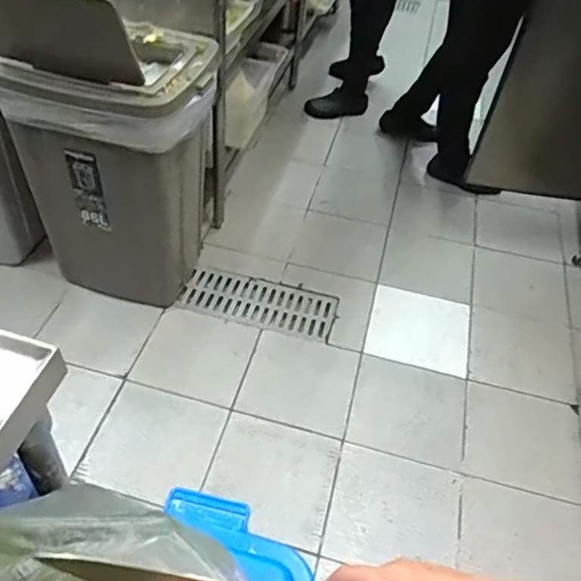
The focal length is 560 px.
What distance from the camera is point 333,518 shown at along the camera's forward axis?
1256 millimetres

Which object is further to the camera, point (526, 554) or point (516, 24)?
point (516, 24)

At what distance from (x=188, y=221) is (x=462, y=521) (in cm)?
105.5

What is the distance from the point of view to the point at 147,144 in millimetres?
1249

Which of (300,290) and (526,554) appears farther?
(300,290)

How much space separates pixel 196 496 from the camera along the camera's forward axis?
749mm

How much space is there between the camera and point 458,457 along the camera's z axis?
1470 millimetres

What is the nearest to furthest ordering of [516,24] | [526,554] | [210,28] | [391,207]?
[526,554]
[210,28]
[516,24]
[391,207]

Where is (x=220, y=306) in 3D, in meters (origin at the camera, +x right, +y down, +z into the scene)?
(-0.221, 0.053, 1.736)

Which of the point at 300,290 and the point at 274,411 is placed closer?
the point at 274,411

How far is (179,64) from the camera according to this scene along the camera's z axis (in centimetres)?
129.5

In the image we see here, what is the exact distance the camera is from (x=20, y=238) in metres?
1.686

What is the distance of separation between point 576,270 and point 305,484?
1.284m

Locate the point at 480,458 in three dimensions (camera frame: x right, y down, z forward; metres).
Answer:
(0.491, 0.437, 1.451)

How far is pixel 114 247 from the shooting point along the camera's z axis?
60.75 inches

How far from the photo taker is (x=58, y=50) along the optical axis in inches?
44.97

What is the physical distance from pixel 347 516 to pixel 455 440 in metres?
0.397

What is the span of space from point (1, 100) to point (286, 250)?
39.79 inches

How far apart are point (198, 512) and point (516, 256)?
1.556 m

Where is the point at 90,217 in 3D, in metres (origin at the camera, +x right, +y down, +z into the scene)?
(-0.531, -0.191, 1.470)

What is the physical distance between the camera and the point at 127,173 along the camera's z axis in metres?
1.352

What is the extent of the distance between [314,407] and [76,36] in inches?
42.31

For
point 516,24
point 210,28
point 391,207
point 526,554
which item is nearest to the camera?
point 526,554
